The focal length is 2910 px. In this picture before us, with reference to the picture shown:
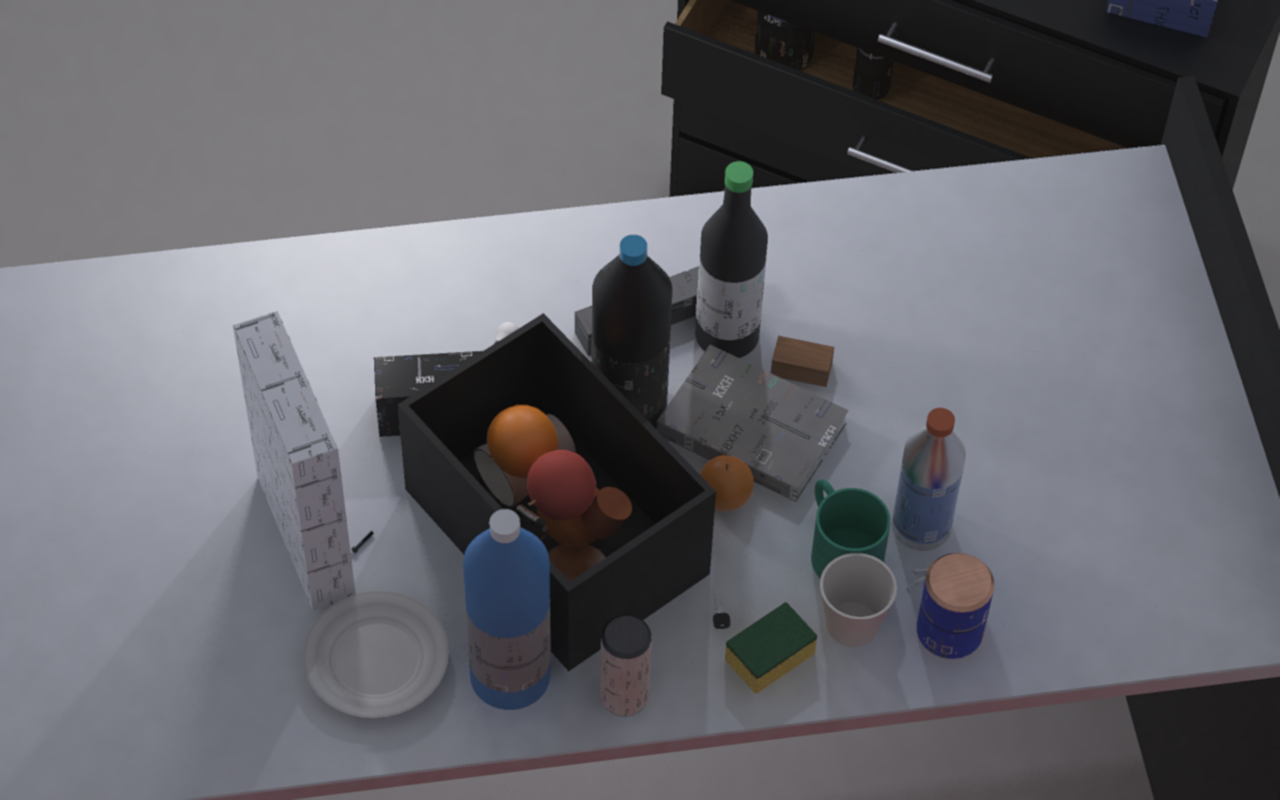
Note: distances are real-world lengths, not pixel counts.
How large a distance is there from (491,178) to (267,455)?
5.023ft

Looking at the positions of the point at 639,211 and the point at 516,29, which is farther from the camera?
the point at 516,29

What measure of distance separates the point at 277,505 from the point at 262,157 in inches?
59.74

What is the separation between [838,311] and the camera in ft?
11.31

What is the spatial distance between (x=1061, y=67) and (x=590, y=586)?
44.40 inches

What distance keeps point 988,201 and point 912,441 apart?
1.671 feet

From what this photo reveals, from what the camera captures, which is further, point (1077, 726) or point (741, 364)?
point (1077, 726)

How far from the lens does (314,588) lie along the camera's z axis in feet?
10.38

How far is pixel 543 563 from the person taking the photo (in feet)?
9.71

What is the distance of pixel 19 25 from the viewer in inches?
187.58

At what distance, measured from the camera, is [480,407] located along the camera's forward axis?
326.2 cm

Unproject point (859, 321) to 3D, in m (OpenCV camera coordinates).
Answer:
(0.260, -0.093, 3.439)

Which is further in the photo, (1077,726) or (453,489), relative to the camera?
(1077,726)

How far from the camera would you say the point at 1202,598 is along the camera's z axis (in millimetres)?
3232

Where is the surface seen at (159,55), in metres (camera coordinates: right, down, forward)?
(-0.782, -0.561, 4.734)

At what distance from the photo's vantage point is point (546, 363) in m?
3.28

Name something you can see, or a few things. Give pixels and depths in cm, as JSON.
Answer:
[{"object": "can", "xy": [955, 605], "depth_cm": 309.3}, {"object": "sponge", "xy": [770, 647], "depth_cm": 314.1}]

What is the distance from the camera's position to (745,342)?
133.24 inches
